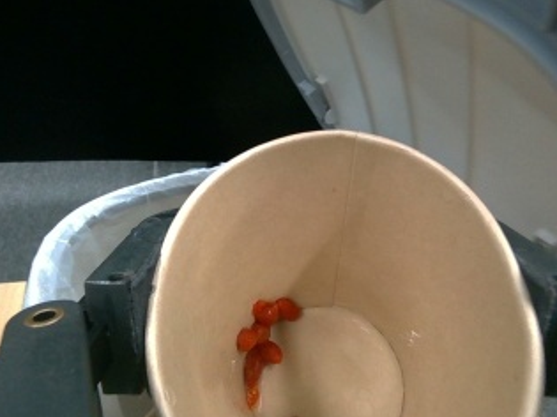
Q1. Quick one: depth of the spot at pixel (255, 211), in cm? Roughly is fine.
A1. 10 cm

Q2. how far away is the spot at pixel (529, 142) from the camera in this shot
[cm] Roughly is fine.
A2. 12 cm

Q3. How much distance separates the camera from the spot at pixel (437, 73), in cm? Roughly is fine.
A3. 14 cm

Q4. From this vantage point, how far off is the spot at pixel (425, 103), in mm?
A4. 156 mm

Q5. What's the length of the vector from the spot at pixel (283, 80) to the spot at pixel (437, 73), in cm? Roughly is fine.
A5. 71 cm

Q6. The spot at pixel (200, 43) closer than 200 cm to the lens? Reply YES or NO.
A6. YES

